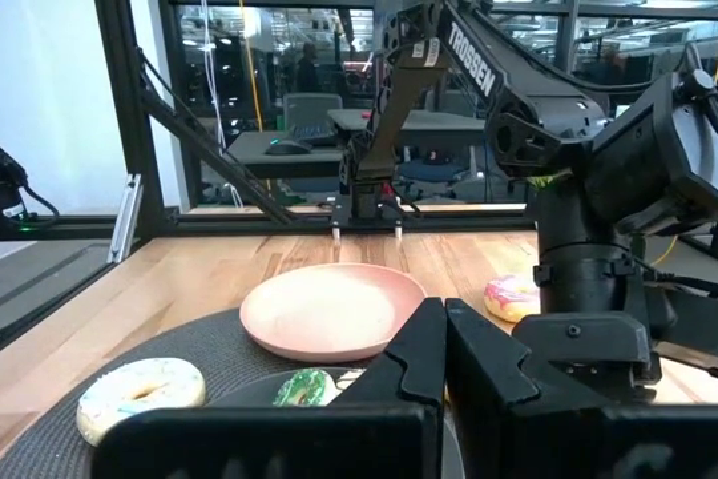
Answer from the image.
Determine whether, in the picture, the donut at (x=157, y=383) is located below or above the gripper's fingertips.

In the picture, the donut at (x=157, y=383) is below the gripper's fingertips.

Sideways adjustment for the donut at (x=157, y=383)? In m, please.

It comes to 0.201 m left.

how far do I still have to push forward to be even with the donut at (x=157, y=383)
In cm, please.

It's 17.5 cm.

